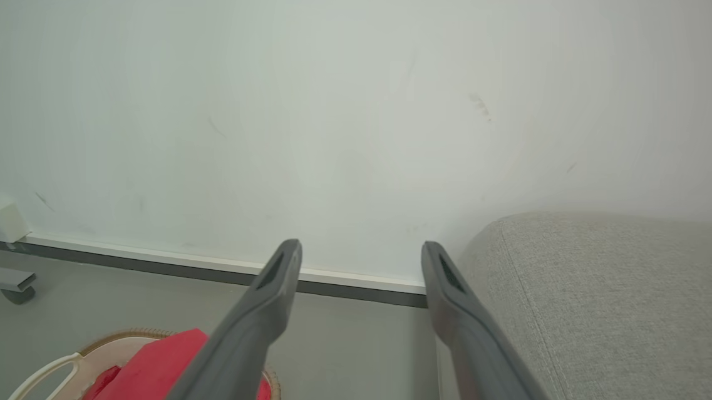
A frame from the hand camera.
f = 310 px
1. Guess how far the surface at 341,184 is from the lens.
a. 0.55 m
b. 1.37 m
c. 0.87 m
d. 2.16 m
a
2. Guess how far the clothing at 148,382 is from the lens.
a. 0.67 m
b. 0.35 m
c. 1.27 m
b
3. Guess how far the basket at 35,379 is from the lens.
a. 1.45 m
b. 0.70 m
c. 0.33 m
d. 3.03 m
c
4. Guess how far the surface at 587,243 is from the lens.
a. 0.18 m
b. 0.50 m
c. 0.10 m
d. 0.30 m
d
5. Guess how far the seat at 624,307 is from the lens.
a. 0.22 m
b. 0.39 m
c. 0.07 m
d. 0.13 m
a
6. Guess how far the surface at 535,116 is from the lens.
a. 0.31 m
b. 0.45 m
c. 0.65 m
b
7. From the camera's point of view, is the surface at 703,184 or the surface at 203,327 farther away?
a. the surface at 703,184
b. the surface at 203,327
b
